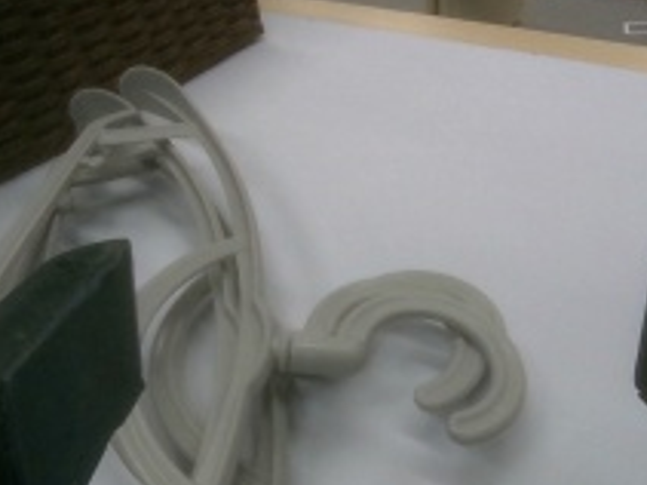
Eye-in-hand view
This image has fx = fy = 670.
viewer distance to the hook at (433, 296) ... 263 millimetres
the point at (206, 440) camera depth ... 213 millimetres
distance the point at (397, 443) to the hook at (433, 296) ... 63 millimetres
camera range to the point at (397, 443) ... 225 millimetres
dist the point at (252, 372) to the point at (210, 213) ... 113 millimetres
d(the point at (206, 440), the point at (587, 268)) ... 173 millimetres
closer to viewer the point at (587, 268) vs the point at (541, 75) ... the point at (587, 268)
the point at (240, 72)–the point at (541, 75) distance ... 208 millimetres
